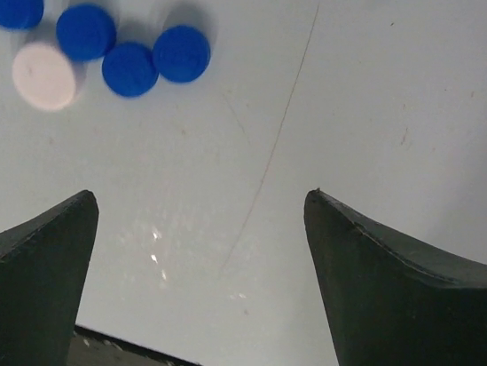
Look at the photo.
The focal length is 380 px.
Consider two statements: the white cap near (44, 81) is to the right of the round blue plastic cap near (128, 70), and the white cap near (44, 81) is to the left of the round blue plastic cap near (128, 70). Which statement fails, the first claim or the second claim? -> the first claim
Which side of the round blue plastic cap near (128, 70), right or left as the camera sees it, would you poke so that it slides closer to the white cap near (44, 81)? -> right
